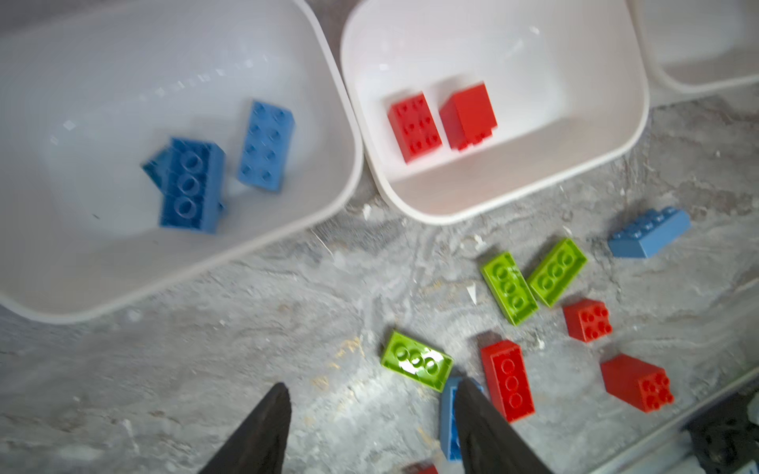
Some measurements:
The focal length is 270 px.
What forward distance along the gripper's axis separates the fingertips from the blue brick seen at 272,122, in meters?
Approximately 0.172 meters

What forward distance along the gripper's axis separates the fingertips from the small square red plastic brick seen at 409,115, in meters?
Approximately 0.195 meters

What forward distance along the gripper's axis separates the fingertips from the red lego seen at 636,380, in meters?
Approximately 0.108 meters

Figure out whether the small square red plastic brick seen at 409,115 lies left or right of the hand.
Right

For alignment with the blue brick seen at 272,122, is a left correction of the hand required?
Yep

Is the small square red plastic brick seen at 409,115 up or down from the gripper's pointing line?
Up

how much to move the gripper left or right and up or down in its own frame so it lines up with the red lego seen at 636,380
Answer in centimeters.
Right: 25.4 centimeters; down: 13.8 centimeters

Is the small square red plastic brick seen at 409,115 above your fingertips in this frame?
Yep

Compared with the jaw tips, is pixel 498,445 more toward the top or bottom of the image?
Bottom

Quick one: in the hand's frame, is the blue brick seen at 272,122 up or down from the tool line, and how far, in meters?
Up: 0.072 meters

